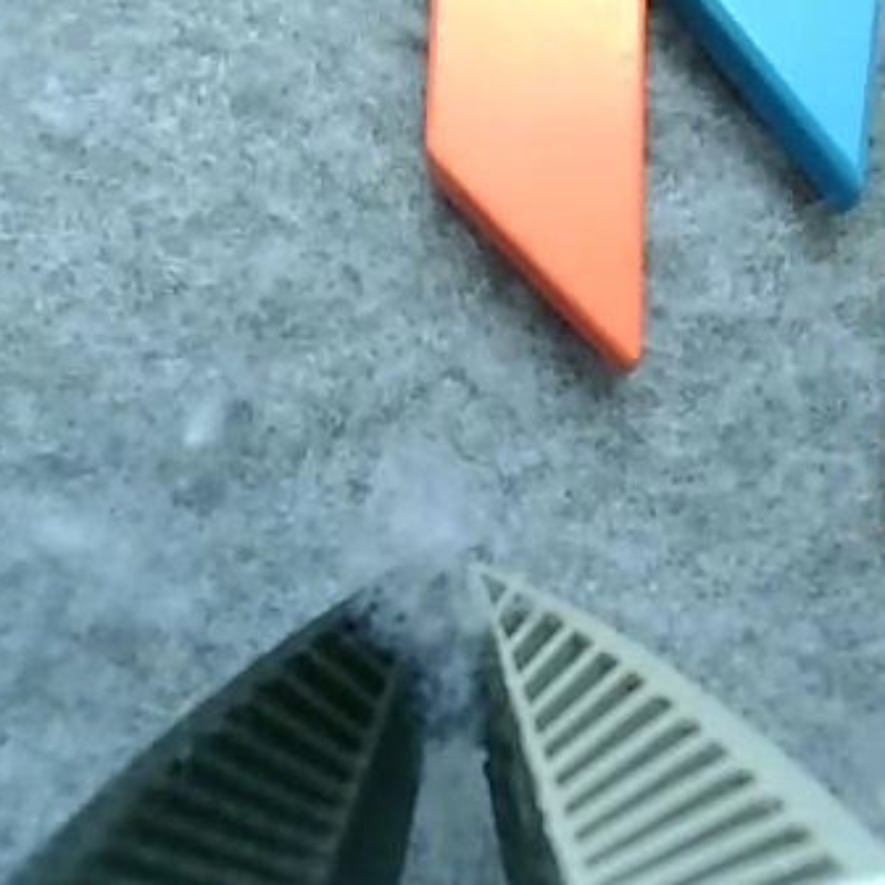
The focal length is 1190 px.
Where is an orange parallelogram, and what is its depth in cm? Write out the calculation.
Position in the image: (536, 43)
Edge pixels: (430, 71), (643, 71)
Size in the image = 643 - 430 = 213 px
True size ~ 2.4 cm
Distance from the camera = focal length * true size / size in the image = 1190 * 2.4 / 213 = 13.4 cm
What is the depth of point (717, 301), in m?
0.143
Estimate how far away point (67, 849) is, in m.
0.086
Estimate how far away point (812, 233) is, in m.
0.144
